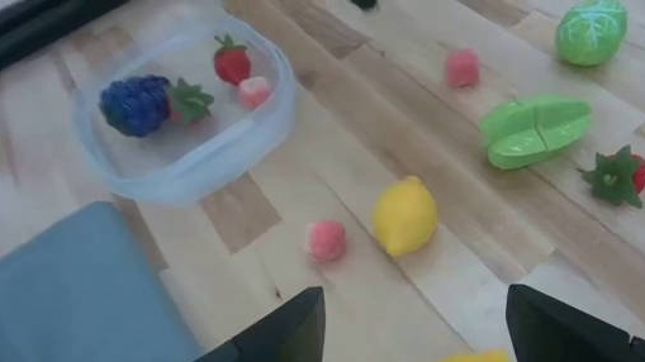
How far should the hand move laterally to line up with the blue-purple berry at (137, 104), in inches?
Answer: Best guess: 8.3 inches left.
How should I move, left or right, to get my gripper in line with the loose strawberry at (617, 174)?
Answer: I'd say right.
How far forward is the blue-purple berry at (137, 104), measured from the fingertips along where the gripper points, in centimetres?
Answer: The blue-purple berry at (137, 104) is 26.0 centimetres ahead.
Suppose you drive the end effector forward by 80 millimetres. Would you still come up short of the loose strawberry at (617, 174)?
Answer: yes
